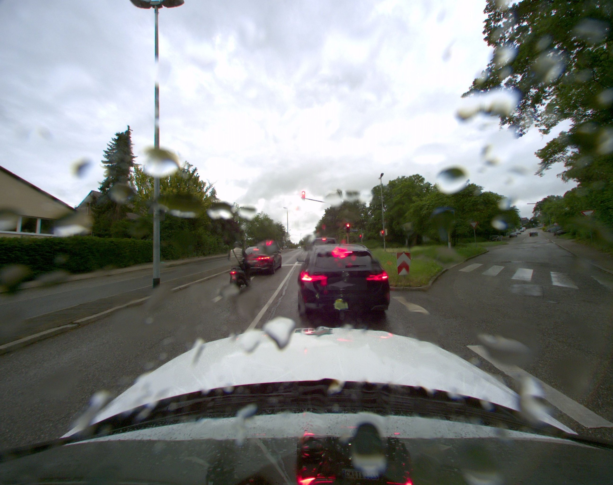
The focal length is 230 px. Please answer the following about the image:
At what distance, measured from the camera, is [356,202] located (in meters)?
59.1

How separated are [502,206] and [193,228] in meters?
64.2

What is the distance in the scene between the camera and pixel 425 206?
721 inches

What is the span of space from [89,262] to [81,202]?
28881mm

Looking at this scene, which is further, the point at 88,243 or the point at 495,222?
the point at 495,222

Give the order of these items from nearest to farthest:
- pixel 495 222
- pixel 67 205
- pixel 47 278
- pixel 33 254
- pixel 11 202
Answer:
pixel 33 254 < pixel 47 278 < pixel 11 202 < pixel 67 205 < pixel 495 222

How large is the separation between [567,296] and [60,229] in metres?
32.1

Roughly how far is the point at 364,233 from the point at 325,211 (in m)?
25.3

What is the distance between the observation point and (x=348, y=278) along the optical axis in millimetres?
4265

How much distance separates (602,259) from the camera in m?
11.8

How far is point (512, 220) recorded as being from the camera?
54.0 metres

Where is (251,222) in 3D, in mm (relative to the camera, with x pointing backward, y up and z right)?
(-69193, 5551, -17810)

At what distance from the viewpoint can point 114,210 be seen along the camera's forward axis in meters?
25.3

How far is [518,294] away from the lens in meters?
5.99

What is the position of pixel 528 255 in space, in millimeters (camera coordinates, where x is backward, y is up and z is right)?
(-16354, -983, 15510)

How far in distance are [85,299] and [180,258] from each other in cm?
1972

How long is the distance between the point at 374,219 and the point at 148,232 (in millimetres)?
40975

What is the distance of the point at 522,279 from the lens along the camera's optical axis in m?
7.97

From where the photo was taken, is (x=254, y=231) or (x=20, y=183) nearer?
(x=20, y=183)

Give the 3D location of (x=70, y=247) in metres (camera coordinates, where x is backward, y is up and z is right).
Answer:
(-13.65, -0.37, -14.30)

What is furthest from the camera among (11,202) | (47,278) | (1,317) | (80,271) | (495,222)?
(495,222)

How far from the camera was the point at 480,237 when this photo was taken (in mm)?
59898

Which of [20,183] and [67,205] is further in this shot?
[67,205]
